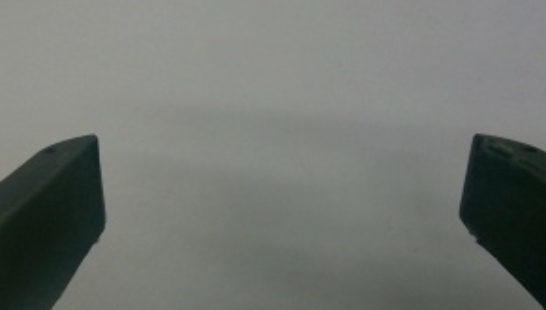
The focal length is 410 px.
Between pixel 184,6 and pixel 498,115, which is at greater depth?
pixel 184,6
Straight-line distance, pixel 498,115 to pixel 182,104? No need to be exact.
0.12 metres
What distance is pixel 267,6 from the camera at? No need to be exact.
0.18 metres
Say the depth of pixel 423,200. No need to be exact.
0.14 metres
